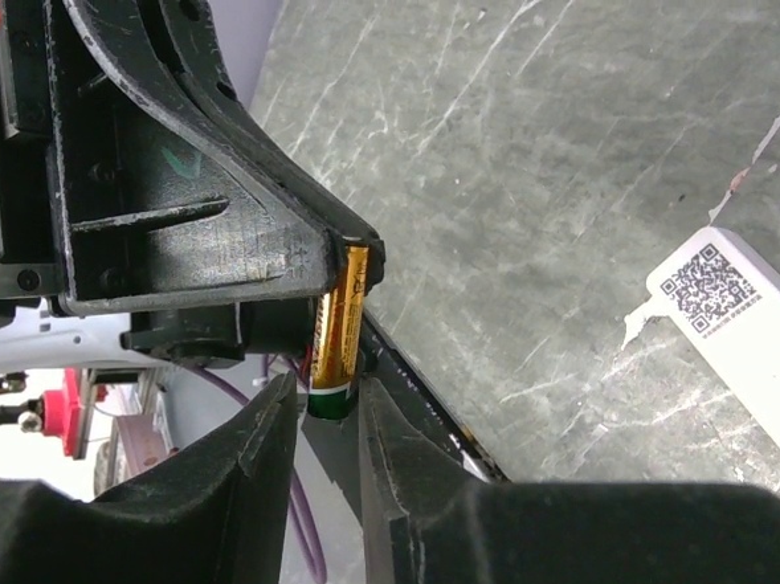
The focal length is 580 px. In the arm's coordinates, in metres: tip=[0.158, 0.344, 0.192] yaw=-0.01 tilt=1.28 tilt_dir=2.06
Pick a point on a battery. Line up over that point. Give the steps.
Battery: pixel (343, 303)
Where the gripper would land: (688, 387)
Offset right in the picture ~ 0.022 m (as if seen from straight overhead; perspective puts the point's pixel left of the landing spot)
Offset up in the picture ~ 0.018 m
Picture right, in the arm's axes = (cos(yaw), sin(yaw)) = (cos(-0.01), sin(-0.01)) = (1.000, -0.010)
Picture up, in the arm's axes = (-sin(yaw), cos(yaw)) = (0.010, 1.000)
Move = offset right * picture right + offset up * picture up = 0.022 * (1.000, -0.010) + 0.018 * (0.010, 1.000) = (0.022, 0.018) m
New position = tip + move = (0.158, 0.344) + (0.022, 0.018) = (0.180, 0.362) m
Length of the move = sqrt(0.022**2 + 0.018**2) = 0.028 m
Lined up before moving (within 0.02 m)? 0.028 >= 0.02, so no
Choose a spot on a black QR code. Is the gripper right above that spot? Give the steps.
Black QR code: pixel (710, 290)
Where the gripper would land: (688, 387)
Offset right in the picture ~ 0.022 m
Offset up in the picture ~ 0.037 m
Picture right, in the arm's axes = (cos(yaw), sin(yaw)) = (cos(-0.01), sin(-0.01)) = (1.000, -0.010)
Picture up, in the arm's axes = (-sin(yaw), cos(yaw)) = (0.010, 1.000)
Move = offset right * picture right + offset up * picture up = 0.022 * (1.000, -0.010) + 0.037 * (0.010, 1.000) = (0.022, 0.037) m
New position = tip + move = (0.158, 0.344) + (0.022, 0.037) = (0.180, 0.381) m
Length of the move = sqrt(0.022**2 + 0.037**2) = 0.043 m
Lined up (within 0.02 m)? 0.043 >= 0.02, so no
